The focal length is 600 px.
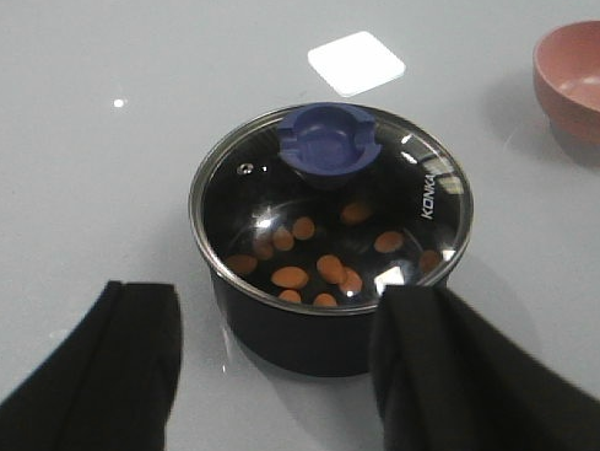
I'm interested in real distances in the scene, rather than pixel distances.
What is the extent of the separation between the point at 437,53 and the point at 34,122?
0.407m

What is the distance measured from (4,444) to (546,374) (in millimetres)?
71

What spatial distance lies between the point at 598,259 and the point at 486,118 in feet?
0.534

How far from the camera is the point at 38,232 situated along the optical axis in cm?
47.8

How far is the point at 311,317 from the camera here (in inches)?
12.79

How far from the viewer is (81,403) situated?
0.272ft

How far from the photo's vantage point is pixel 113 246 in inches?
18.34

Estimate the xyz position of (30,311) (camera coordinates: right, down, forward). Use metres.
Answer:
(-0.194, 0.062, 0.430)

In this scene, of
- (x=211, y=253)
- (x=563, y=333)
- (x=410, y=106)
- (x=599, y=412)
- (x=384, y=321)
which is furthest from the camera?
(x=410, y=106)

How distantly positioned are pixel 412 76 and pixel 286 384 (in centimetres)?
34.1

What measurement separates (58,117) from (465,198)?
1.306 ft

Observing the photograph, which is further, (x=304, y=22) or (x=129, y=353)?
(x=304, y=22)

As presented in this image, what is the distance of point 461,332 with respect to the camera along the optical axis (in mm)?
99

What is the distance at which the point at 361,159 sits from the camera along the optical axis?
0.328 m

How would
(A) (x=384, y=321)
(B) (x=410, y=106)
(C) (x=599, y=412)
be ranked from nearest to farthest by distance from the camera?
(C) (x=599, y=412)
(A) (x=384, y=321)
(B) (x=410, y=106)

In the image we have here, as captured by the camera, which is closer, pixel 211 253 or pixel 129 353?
pixel 129 353

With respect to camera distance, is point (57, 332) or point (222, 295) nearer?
point (222, 295)

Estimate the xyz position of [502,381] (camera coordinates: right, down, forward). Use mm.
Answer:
(28, 21, 87)

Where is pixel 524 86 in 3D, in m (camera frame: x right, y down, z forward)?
(0.212, -0.132, 0.578)

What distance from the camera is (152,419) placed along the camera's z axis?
90mm

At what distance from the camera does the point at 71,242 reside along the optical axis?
0.469m

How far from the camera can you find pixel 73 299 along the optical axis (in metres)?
0.436

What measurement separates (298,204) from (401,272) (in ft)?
0.313
